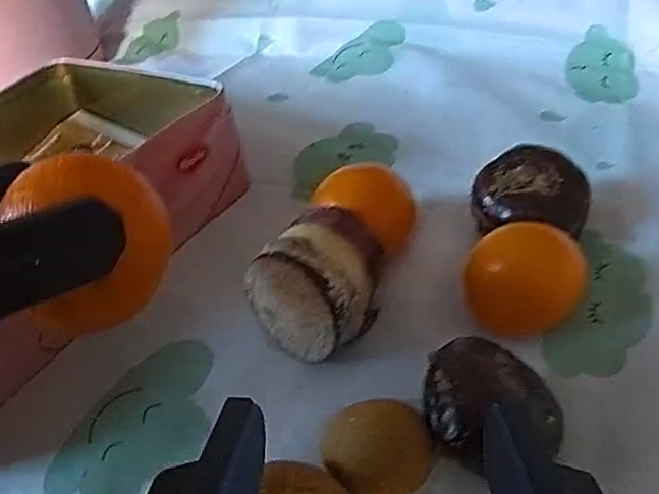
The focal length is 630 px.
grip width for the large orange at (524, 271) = 1.5 inches
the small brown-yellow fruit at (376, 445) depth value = 5.6 inches
